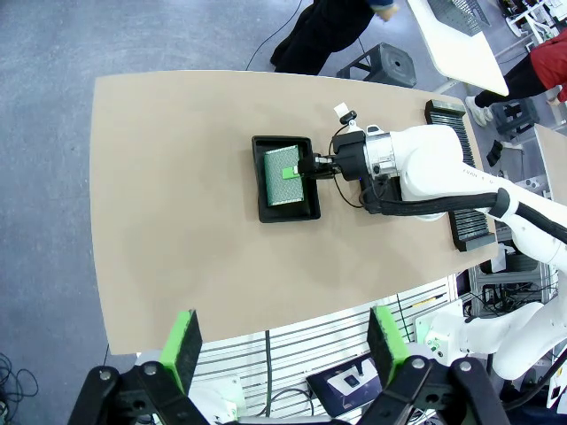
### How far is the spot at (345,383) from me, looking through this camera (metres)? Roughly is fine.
About 0.76 metres.

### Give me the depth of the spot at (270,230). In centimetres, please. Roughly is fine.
68 centimetres from the camera.

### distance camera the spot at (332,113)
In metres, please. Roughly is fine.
About 0.79 metres from the camera.

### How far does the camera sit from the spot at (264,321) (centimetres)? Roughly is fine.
The depth is 64 centimetres.

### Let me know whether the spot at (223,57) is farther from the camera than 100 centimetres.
yes

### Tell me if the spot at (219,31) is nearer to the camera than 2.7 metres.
yes

